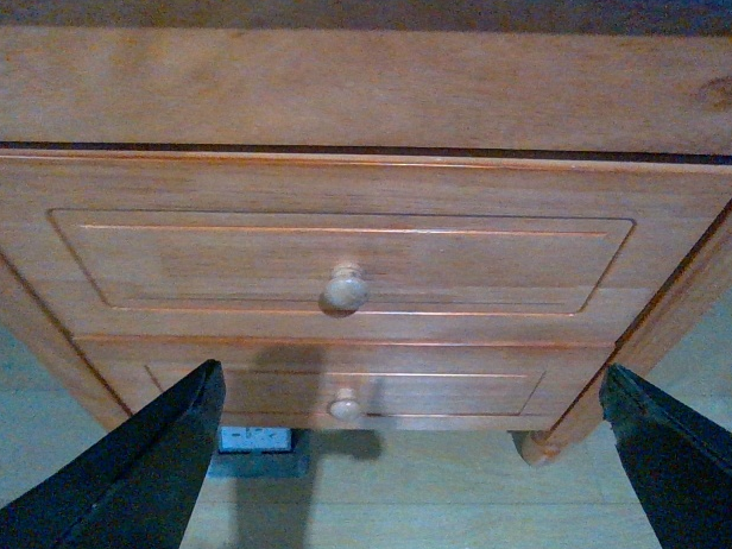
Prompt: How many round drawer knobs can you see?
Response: I can see two round drawer knobs.

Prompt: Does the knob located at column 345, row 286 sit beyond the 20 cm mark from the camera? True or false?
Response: True

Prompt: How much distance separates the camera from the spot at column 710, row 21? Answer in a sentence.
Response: The photo places the spot at column 710, row 21 at a depth of 16.2 cm.

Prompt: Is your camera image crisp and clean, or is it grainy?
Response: The image is rather grainy and a bit soft, with dim lighting.

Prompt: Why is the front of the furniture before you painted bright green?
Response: It isn't green; it's brown wood.

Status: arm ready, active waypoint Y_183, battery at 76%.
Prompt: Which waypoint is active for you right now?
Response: My active waypoint is Y_183.

